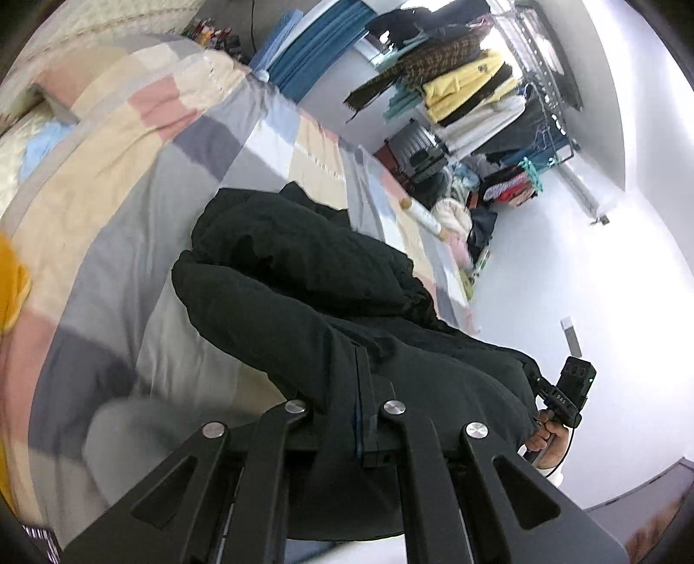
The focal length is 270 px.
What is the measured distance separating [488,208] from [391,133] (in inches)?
47.32

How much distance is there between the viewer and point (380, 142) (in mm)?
2428

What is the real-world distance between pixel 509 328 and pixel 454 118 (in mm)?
1624

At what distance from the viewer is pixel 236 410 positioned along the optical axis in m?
0.333

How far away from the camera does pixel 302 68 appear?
162.4cm

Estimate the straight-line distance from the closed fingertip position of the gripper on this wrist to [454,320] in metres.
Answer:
1.107

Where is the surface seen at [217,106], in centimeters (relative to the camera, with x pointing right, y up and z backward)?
(-36.0, 51.1, -56.9)

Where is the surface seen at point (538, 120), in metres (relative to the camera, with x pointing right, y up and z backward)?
(1.434, 1.216, -1.276)

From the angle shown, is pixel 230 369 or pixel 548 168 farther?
pixel 548 168

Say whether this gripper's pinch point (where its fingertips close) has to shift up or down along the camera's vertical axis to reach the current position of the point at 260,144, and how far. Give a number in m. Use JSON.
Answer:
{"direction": "up", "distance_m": 0.435}

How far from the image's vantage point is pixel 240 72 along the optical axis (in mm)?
717

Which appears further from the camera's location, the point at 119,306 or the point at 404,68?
the point at 404,68

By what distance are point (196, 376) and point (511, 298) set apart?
2.298 m

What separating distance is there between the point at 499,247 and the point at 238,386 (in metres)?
2.472

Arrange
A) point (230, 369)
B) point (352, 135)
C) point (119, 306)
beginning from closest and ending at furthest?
point (119, 306), point (230, 369), point (352, 135)

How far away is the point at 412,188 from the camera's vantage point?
2.248 m

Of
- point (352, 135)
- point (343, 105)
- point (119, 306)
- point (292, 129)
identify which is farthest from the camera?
point (352, 135)

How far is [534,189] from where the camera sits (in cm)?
173.4

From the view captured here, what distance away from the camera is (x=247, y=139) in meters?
0.620

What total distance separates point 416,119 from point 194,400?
2.687 metres

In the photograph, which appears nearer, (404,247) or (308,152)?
(308,152)

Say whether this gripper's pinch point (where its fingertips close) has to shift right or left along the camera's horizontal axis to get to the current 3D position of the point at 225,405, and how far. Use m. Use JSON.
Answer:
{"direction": "left", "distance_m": 0.167}

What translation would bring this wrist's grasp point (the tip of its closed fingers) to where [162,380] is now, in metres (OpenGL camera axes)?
(-0.236, -0.089, -0.142)

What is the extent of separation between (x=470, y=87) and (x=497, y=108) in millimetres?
365

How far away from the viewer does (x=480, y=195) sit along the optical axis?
2128mm

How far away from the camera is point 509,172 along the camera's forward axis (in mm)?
1818

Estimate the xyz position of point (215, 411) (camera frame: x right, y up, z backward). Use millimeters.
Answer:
(-177, -174, -309)
